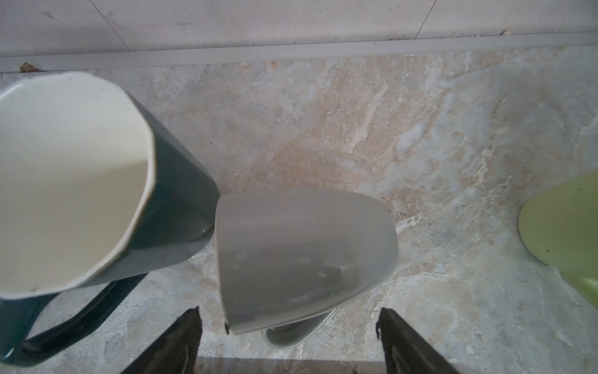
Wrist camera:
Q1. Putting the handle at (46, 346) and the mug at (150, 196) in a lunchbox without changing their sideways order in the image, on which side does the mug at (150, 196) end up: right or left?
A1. right

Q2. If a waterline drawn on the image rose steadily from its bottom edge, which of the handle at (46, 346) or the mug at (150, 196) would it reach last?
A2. the mug

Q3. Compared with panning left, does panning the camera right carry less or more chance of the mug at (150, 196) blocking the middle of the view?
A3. less

